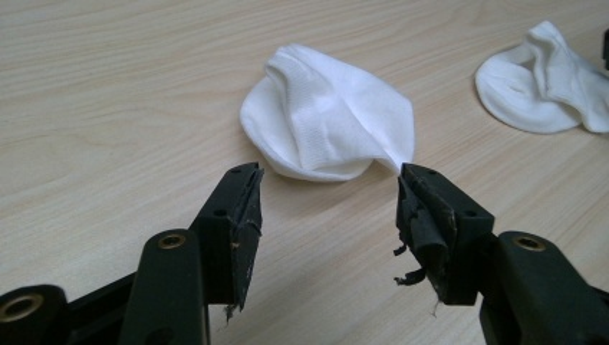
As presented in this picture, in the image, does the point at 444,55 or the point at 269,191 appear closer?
the point at 269,191

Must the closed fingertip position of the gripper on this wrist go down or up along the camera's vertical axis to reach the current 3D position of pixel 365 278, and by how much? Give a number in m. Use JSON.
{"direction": "down", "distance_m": 0.040}

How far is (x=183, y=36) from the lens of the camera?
0.210 metres

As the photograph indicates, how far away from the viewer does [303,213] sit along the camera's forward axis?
154 millimetres

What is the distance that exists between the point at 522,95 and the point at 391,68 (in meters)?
0.103

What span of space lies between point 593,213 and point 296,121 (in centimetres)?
18.5

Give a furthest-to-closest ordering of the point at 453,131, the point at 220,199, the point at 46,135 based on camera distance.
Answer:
the point at 453,131
the point at 46,135
the point at 220,199

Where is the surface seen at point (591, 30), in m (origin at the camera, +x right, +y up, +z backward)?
(0.291, 0.144, -0.316)

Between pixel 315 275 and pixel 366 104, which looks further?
pixel 366 104

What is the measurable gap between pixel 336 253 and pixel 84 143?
5.37 inches

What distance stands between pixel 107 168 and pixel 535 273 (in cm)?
16.7

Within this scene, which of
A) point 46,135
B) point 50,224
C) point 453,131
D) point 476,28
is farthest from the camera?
point 476,28

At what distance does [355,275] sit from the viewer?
14.1 centimetres

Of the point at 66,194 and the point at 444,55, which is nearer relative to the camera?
the point at 66,194

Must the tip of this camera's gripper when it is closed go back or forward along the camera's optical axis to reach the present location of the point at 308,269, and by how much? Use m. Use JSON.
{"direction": "forward", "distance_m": 0.026}

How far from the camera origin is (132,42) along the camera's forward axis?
199mm

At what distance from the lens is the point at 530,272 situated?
0.058 metres

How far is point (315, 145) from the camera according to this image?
0.152 metres

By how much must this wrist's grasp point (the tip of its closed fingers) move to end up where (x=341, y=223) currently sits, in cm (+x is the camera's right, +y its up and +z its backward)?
(0.8, -1.8, -4.0)

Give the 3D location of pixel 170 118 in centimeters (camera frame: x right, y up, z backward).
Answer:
(-7.4, 3.0, -17.1)

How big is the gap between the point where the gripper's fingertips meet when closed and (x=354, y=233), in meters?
0.047

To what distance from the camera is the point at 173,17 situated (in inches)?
8.61

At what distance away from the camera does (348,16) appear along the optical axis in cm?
25.7

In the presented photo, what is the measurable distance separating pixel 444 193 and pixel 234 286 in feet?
0.189

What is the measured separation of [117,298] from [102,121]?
0.432 ft

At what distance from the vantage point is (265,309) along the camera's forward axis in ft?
0.418

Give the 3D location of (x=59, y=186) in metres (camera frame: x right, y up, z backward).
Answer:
(-0.112, -0.006, -0.141)
